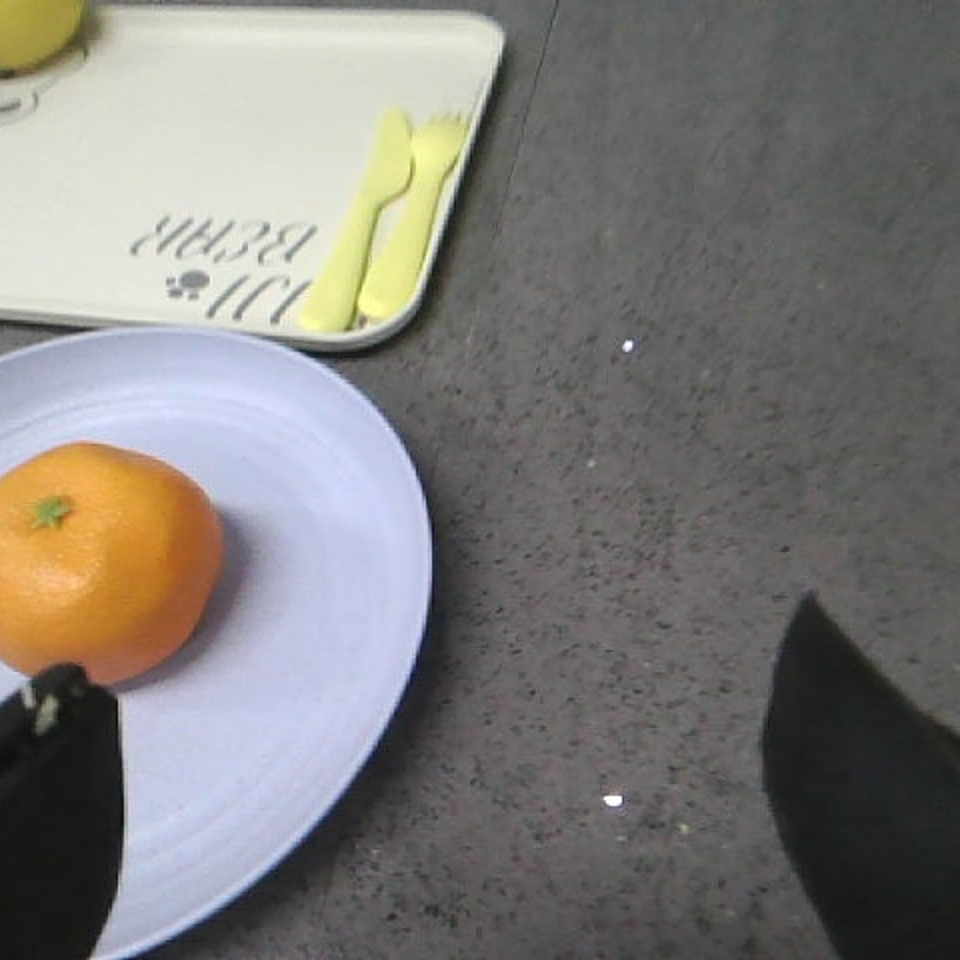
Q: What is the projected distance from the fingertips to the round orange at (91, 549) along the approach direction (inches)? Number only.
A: 5.9
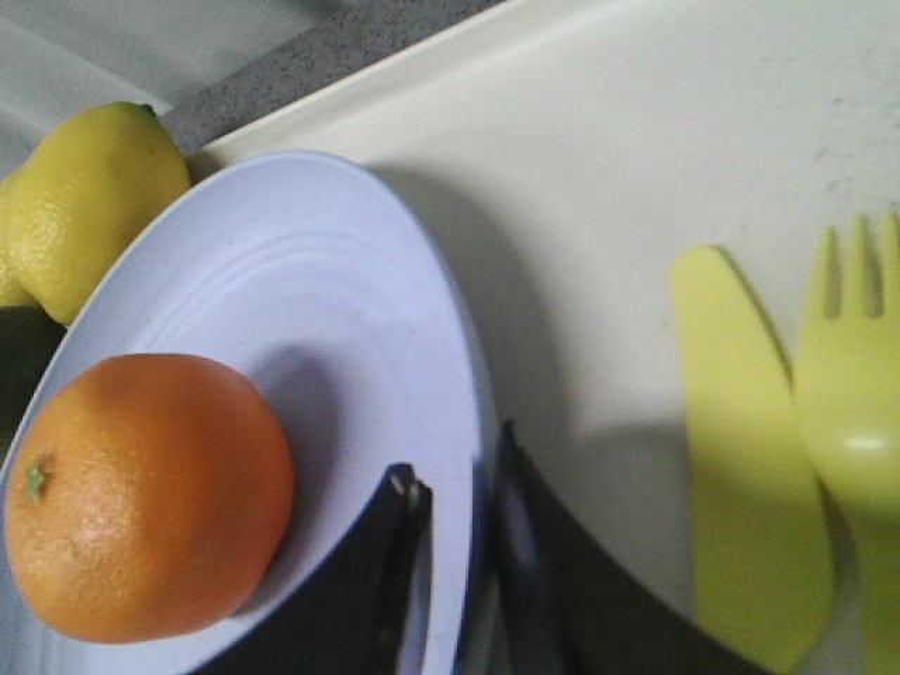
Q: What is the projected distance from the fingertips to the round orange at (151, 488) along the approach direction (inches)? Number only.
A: 1.1
